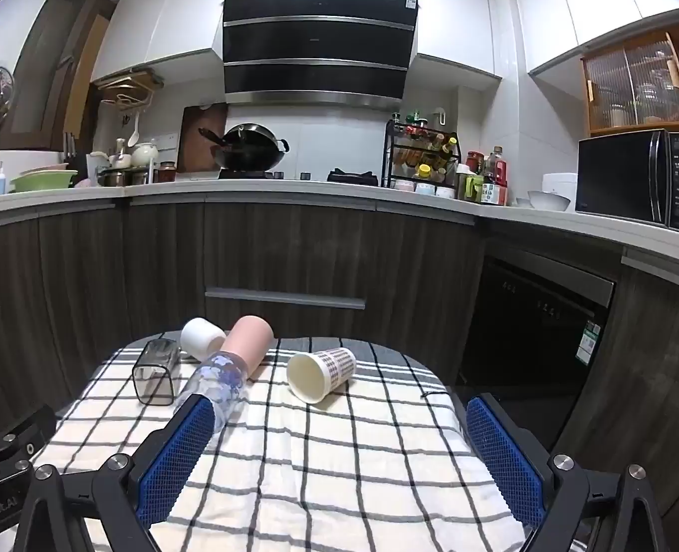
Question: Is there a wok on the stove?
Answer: Yes, a dark one.

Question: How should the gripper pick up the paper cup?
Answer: Squeeze gently so it doesn't crush.

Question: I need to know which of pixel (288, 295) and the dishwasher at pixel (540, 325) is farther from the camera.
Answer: It's pixel (288, 295).

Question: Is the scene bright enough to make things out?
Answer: Yes, the kitchen is evenly lit and most things are easy to make out.

